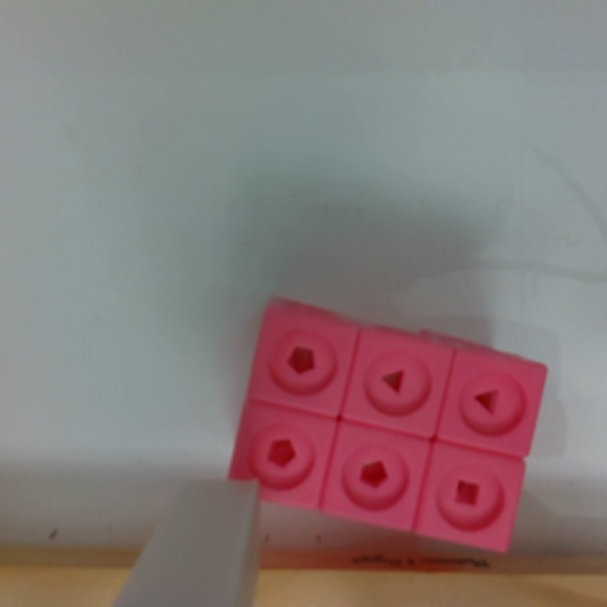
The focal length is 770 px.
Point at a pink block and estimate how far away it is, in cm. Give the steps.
Location: (471, 491)
Edges: (461, 543), (480, 451)
Size in pixels = √((480 − 461)² + (543 − 451)²) = 94 px
Physical size ≈ 1.9 cm
Depth = focal length × physical size ÷ size in pixels = 770 × 1.9 ÷ 94 = 15.6 cm
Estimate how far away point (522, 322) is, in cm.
19.5
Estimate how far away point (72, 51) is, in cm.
18.8
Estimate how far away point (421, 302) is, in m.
0.194
